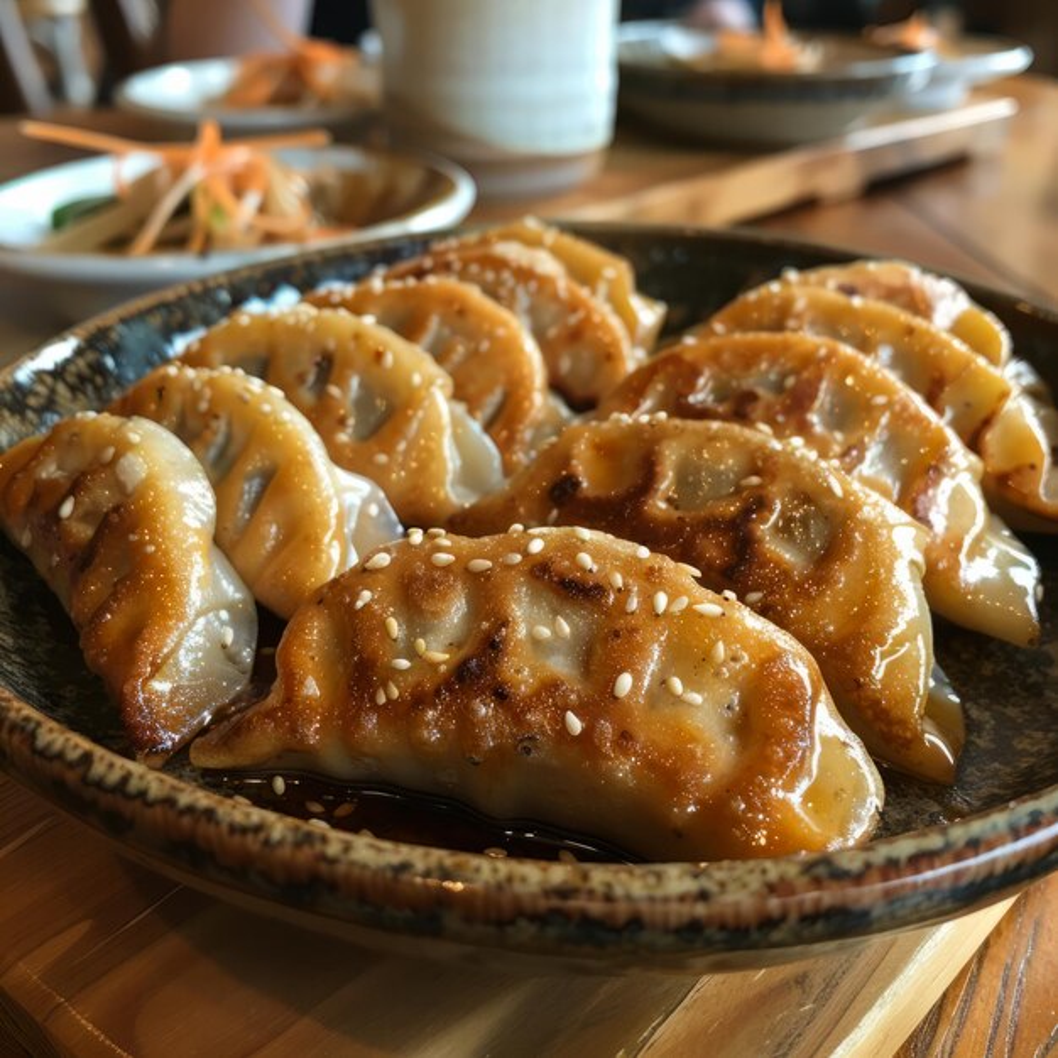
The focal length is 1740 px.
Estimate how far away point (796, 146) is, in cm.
78.2
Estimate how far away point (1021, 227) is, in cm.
76.2
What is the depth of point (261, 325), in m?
0.501
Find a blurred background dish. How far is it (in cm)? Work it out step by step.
Position in the image: (759, 95)
Edges: (621, 85), (918, 88)
Size in pixels = √((918 − 621)² + (88 − 85)²) = 297 px
True size ≈ 13.2 cm
Distance = focal length × true size / size in pixels = 1740 × 13.2 / 297 = 77.3 cm
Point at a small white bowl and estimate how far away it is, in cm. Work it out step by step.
Position in the image: (212, 85)
Edges: (117, 92), (374, 105)
Size in pixels = √((374 − 117)² + (105 − 92)²) = 257 px
True size ≈ 12.0 cm
Distance = focal length × true size / size in pixels = 1740 × 12.0 / 257 = 81.2 cm
